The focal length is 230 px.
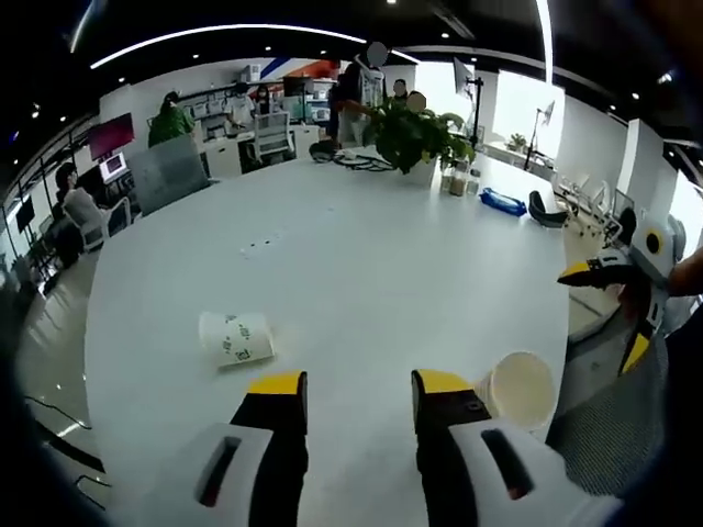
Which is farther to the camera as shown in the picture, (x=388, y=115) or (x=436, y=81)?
(x=436, y=81)

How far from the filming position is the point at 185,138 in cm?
93.2

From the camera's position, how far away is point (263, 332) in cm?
24.3

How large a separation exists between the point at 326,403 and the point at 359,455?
2.80 inches

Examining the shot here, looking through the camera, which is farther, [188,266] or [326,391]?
[188,266]

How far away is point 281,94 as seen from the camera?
2985mm

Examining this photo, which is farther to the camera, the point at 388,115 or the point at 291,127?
the point at 291,127

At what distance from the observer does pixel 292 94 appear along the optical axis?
3.034 metres

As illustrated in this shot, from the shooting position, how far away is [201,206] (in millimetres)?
632

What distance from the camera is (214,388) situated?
21.9 cm

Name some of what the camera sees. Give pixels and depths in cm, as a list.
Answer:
- leafy potted plant (415,132): 59.0 cm
- single paper cup (236,337): 22.4 cm

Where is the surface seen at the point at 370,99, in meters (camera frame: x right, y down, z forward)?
(0.095, -1.149, 1.337)

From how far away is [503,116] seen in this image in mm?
3682

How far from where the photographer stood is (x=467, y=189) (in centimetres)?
75.0

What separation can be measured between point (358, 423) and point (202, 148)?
293.0 cm

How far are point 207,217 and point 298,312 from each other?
47.0 cm

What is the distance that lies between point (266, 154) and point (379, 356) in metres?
2.934

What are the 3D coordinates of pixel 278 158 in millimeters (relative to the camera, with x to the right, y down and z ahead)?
(-1024, -1356, 2682)
